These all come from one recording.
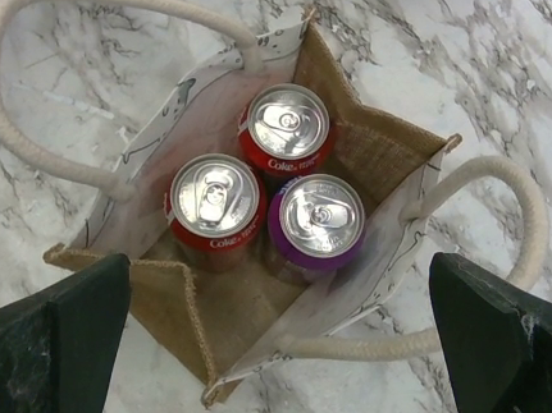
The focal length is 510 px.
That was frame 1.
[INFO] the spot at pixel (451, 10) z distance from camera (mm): 504
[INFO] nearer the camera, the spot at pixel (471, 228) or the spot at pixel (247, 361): spot at pixel (247, 361)
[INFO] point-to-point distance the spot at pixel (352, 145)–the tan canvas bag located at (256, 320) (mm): 161
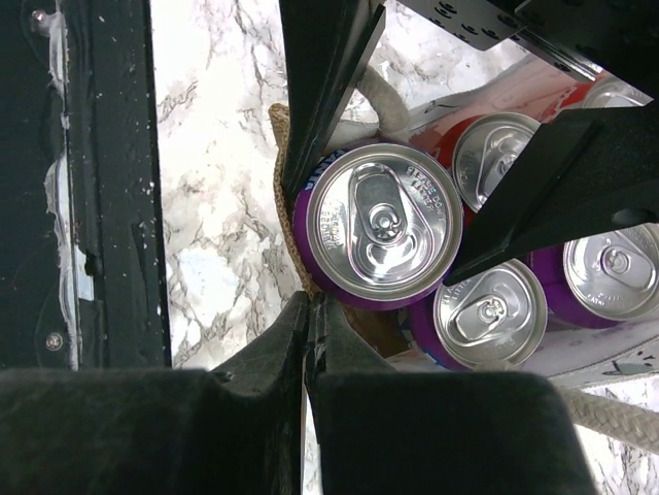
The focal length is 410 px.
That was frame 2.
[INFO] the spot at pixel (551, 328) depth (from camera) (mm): 210
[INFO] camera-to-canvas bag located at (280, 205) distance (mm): 154
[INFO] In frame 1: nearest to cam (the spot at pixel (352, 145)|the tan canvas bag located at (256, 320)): spot at pixel (352, 145)
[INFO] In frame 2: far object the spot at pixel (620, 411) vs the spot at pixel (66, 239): spot at pixel (66, 239)
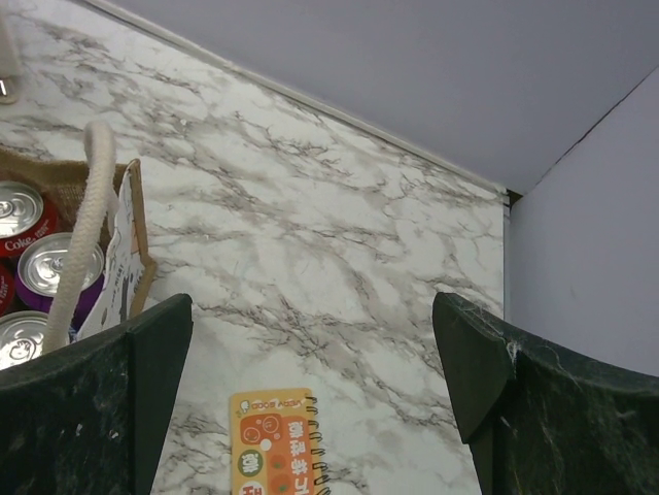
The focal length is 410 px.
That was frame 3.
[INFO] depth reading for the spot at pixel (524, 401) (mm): 83
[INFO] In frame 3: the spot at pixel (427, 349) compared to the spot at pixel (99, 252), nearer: spot at pixel (99, 252)
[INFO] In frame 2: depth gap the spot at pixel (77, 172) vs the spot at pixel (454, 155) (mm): 108
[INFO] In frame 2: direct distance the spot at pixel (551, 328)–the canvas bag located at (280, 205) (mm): 157
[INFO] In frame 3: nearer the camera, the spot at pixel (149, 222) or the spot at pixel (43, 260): spot at pixel (43, 260)
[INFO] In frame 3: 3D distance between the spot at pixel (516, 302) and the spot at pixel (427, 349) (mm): 200
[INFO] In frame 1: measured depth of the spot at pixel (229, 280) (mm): 415
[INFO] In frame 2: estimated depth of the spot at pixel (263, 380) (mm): 72
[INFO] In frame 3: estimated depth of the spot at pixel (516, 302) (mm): 602
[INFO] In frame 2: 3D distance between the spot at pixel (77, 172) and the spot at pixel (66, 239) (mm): 50
